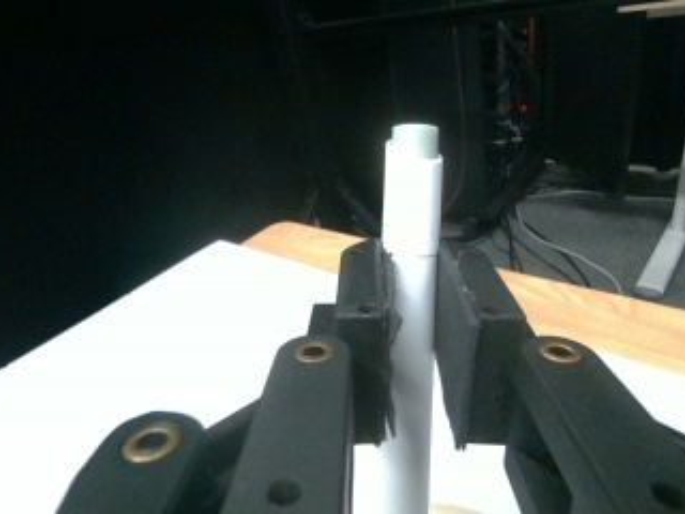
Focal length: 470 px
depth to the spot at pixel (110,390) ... 38.0 centimetres
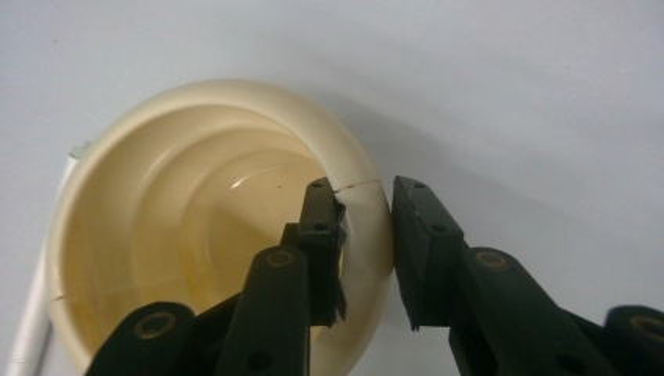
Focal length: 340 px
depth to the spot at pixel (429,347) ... 17.2 centimetres
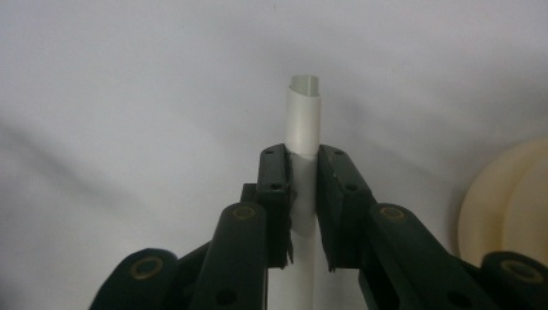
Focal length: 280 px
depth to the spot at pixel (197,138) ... 17.5 centimetres
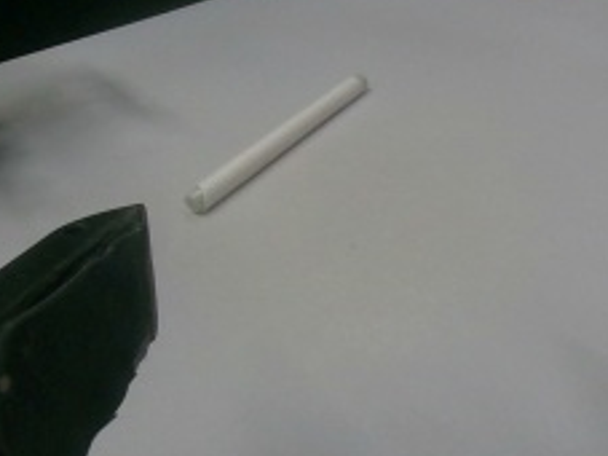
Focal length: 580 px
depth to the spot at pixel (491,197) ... 25.7 centimetres
